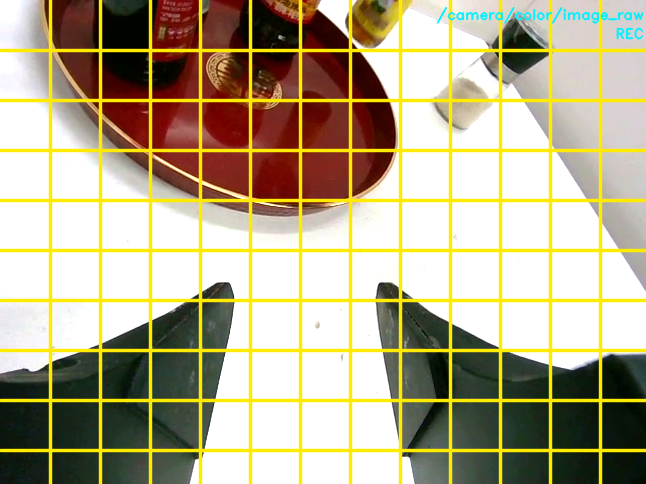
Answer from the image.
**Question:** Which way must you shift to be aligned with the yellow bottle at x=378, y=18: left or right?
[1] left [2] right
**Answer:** 2

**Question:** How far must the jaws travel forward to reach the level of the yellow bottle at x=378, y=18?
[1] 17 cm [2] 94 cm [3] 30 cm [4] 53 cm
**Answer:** 3

